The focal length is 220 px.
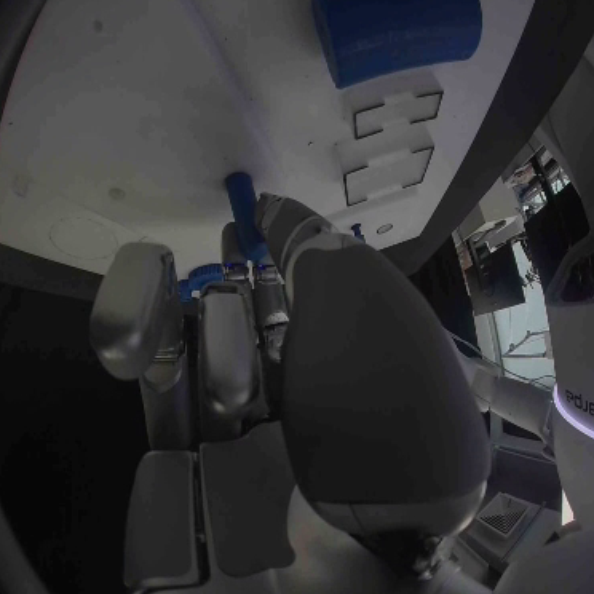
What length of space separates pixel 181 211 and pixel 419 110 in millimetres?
161

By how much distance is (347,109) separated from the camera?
101mm

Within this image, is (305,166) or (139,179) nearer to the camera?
(139,179)

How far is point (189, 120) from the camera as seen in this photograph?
0.08 meters

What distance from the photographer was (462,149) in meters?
0.14

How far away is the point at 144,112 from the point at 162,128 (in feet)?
0.04

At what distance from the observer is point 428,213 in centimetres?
25.5

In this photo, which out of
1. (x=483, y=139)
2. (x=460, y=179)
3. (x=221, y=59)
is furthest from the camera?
(x=460, y=179)

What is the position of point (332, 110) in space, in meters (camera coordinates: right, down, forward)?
(0.020, -0.085, 0.103)

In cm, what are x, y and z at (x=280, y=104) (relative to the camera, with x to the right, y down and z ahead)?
(-1.0, -7.9, 9.4)

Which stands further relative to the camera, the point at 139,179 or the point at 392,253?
the point at 392,253

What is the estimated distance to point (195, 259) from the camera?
0.21m

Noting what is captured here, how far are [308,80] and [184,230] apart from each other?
0.416 ft

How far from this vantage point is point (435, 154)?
0.476 ft

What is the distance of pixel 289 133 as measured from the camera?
0.11m

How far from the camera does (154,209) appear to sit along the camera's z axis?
120mm

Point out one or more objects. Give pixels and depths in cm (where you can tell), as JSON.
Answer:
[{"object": "small blue peg", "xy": [240, 198], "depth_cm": 11.4}, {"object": "cylinder", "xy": [396, 26]}]

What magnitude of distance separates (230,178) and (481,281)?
1928 mm
